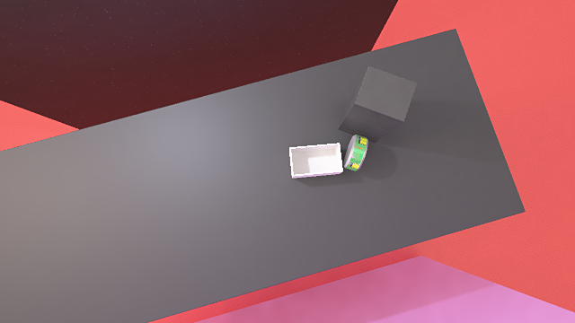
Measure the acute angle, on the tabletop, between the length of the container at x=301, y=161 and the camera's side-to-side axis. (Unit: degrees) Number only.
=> 5
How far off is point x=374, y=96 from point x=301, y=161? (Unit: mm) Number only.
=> 268
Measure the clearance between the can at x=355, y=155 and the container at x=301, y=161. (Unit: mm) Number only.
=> 8
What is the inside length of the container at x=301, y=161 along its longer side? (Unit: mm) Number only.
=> 115
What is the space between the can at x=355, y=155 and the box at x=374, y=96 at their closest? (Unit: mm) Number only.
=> 8
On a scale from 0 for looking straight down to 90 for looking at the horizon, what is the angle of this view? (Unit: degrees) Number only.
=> 8
